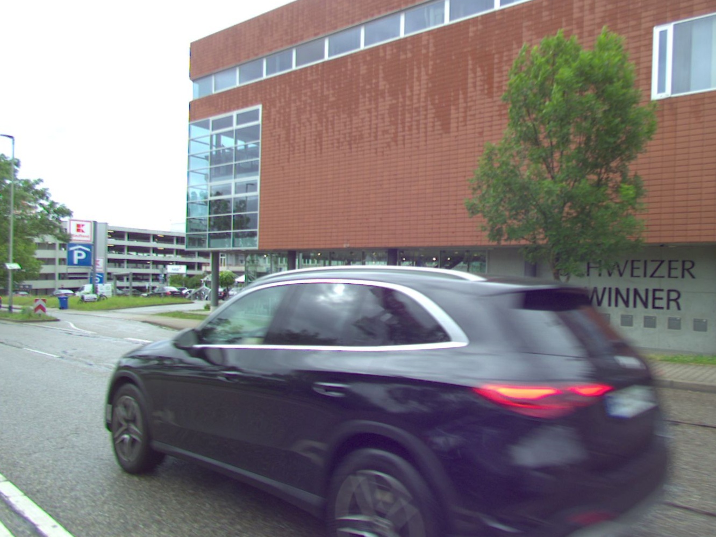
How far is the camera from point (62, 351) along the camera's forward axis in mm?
15294

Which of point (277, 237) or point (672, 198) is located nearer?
point (672, 198)

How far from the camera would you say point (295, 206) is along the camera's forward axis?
3037 cm

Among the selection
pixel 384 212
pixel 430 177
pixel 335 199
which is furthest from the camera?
pixel 335 199

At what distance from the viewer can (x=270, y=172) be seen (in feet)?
104

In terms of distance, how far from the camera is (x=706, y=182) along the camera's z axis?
17.5 m

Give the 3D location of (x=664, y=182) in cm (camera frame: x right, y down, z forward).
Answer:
(1087, -296, 1831)

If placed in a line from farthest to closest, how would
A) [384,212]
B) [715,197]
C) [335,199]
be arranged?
1. [335,199]
2. [384,212]
3. [715,197]

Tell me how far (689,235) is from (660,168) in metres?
2.54

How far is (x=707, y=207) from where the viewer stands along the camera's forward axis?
17.4m

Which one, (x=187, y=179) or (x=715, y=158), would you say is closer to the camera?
(x=715, y=158)

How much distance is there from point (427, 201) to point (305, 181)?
8.22m

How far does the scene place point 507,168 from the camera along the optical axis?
45.7 ft

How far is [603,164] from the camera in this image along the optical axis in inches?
546

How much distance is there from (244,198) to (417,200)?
41.5 ft

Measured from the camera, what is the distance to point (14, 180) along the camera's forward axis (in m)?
33.6

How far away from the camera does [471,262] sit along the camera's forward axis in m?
2.63

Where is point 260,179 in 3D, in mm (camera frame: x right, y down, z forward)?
(-5710, -5131, 32302)

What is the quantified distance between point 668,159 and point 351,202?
1472cm

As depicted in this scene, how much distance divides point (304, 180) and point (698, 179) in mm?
19115

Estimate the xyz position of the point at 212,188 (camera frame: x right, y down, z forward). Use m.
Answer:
(-9.31, -4.95, 35.32)

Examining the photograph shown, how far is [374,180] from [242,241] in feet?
38.3

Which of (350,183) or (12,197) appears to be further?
(12,197)
